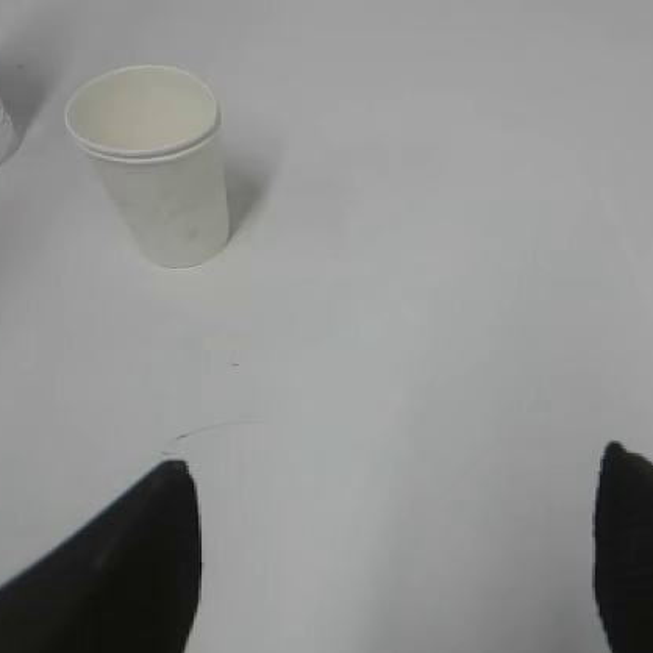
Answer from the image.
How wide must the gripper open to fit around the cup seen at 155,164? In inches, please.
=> Approximately 2.6 inches.
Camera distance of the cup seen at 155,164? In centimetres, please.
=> Approximately 36.4 centimetres.
